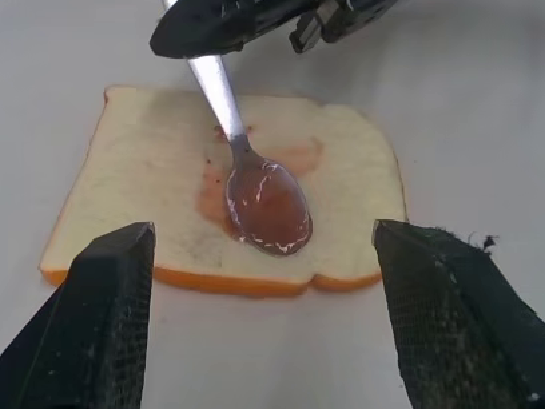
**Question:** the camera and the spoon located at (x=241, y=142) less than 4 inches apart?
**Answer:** no

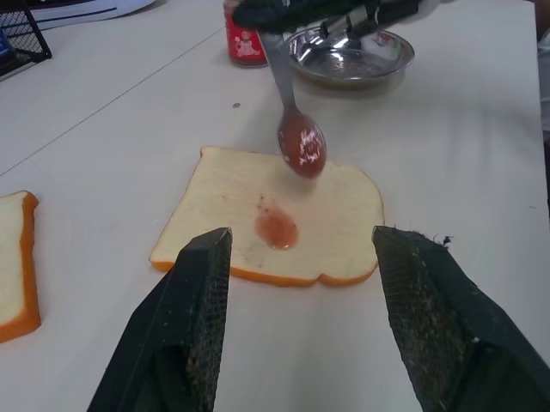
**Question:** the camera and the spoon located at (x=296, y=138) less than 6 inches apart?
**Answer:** no

